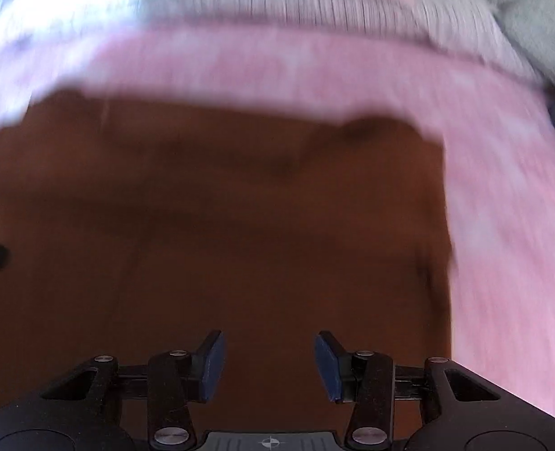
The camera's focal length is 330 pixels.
Between the spot at pixel (106, 128) and the spot at pixel (257, 268), the greater distance from the camera belongs to the spot at pixel (106, 128).
The distance from the camera to the spot at pixel (477, 435) comes out to 2 in.
The distance between the lens and the spot at pixel (204, 10) is 17 in.
Between the spot at pixel (157, 65) and the spot at pixel (398, 185), the one lying at greater depth is the spot at pixel (157, 65).
The range from the camera to the spot at pixel (360, 93) is 13 in.
The straight-line distance between the spot at pixel (398, 185) and the spot at pixel (106, 128) is 10 in.
Between the spot at pixel (477, 435) and the spot at pixel (204, 10), the distance is 22 in.
